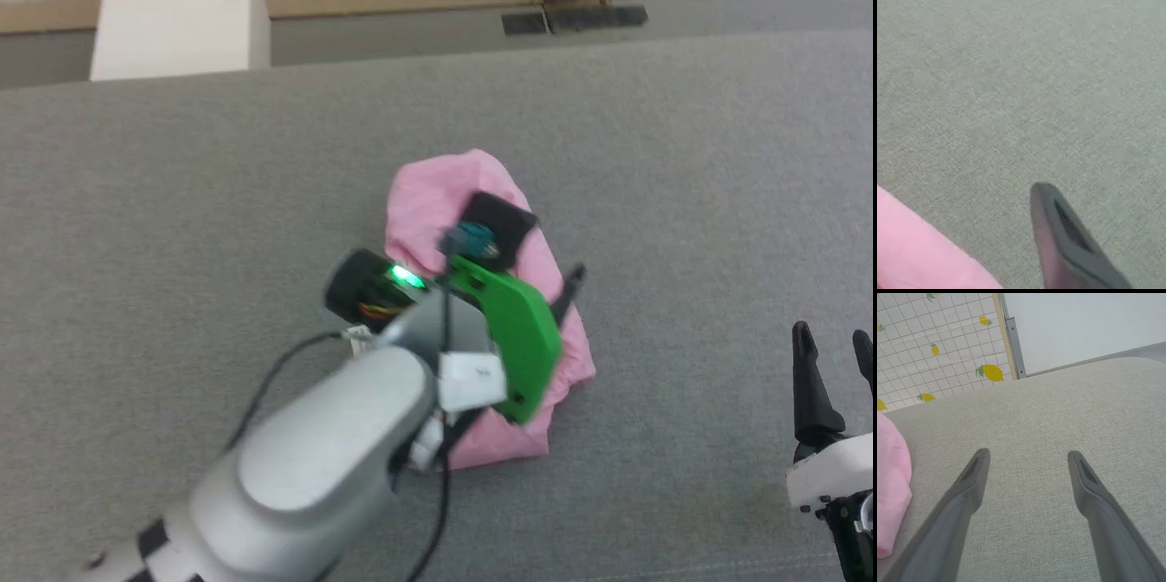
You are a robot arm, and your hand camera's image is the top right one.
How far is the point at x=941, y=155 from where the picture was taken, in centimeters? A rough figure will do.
Somewhere near 28 centimetres.
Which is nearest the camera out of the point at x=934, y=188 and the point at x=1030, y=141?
Pretty sure it's the point at x=934, y=188.
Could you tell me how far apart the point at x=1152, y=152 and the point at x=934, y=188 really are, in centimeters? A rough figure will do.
Just about 17 centimetres.
